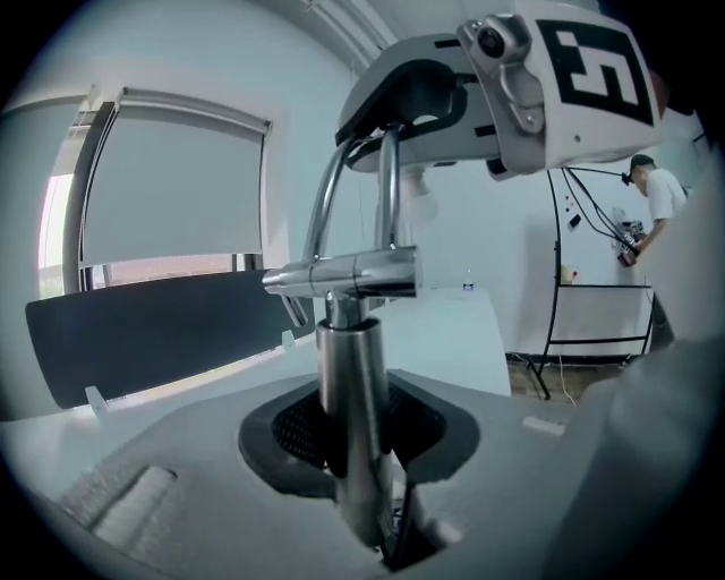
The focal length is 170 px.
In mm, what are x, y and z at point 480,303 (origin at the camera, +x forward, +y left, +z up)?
(872, -683, -85)

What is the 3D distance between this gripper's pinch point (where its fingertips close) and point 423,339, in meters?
0.47

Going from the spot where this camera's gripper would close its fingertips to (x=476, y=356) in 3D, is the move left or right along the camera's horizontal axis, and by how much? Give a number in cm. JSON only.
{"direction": "right", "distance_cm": 29.3}

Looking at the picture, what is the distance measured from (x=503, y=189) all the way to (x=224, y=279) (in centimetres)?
202.7

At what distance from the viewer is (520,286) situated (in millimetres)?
1232

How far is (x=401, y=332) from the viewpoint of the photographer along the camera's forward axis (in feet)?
1.97

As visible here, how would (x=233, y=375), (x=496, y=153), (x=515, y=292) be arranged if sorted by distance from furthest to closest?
(x=515, y=292)
(x=233, y=375)
(x=496, y=153)

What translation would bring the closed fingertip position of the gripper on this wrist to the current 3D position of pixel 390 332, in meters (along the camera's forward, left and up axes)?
(0.498, -0.093, -0.108)

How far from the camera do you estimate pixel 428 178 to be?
1.48 meters

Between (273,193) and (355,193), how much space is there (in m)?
0.50

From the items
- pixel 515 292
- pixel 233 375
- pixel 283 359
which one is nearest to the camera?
pixel 233 375

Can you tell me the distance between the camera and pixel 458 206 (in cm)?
140.3

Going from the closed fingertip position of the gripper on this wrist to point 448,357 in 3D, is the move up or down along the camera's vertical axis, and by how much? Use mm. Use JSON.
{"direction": "down", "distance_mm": 126}

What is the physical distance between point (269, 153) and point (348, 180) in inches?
17.70

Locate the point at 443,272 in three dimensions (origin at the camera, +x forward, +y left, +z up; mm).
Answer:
(1568, -787, 156)

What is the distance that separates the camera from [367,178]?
1062 millimetres

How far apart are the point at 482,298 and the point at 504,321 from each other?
2.389 feet

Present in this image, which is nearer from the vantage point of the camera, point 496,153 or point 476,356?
point 496,153

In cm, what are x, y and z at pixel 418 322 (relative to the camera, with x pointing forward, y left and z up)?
(68.5, -23.3, -14.1)

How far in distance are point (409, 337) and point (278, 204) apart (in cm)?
70.5

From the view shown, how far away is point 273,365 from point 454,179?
1.94 meters

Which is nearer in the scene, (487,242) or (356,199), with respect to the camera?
(356,199)

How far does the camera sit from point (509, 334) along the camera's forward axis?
1320 mm

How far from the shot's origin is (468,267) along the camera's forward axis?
1.45 meters

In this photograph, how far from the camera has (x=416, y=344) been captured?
490 millimetres

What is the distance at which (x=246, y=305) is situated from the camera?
1.351 ft

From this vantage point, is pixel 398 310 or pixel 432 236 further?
pixel 432 236
